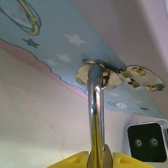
Under 5.8 centimetres from my fingertips to the silver shackle @ (96,109)?
A: No
B: Yes
Answer: B
